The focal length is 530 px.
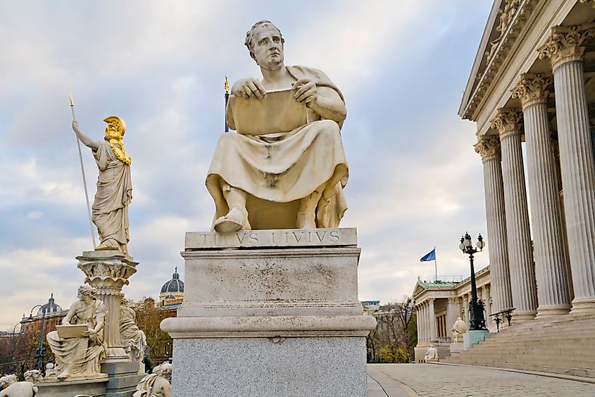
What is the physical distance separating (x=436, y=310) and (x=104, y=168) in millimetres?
63913

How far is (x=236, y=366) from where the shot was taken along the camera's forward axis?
11.8 ft

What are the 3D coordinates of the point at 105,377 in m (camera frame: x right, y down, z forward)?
(-3.99, 3.73, 11.00)

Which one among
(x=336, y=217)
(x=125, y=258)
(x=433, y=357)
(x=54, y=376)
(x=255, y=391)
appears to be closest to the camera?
(x=255, y=391)

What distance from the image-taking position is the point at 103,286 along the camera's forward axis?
12.3 metres

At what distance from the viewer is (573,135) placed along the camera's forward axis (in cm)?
1814

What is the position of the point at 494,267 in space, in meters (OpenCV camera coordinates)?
(10.41, 3.63, 27.91)

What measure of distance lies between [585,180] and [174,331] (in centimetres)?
1783

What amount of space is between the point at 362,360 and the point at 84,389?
28.5ft

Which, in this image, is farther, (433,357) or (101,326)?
(433,357)

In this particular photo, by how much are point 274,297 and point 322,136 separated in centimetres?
137

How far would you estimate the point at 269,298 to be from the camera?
149 inches

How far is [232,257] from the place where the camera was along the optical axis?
152 inches

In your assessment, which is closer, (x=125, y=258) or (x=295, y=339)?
(x=295, y=339)

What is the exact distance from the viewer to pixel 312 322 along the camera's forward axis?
359cm

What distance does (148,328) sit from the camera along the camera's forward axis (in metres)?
48.3

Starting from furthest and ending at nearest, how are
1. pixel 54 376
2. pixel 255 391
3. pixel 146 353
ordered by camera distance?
pixel 146 353 → pixel 54 376 → pixel 255 391

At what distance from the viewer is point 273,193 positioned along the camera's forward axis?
4316mm

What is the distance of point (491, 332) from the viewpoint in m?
26.0

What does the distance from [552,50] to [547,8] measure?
66.2 inches

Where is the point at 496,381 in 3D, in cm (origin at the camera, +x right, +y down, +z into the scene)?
(429, 393, 1138)

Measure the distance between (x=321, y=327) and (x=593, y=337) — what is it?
12.6 meters

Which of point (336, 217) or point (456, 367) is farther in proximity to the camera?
point (456, 367)
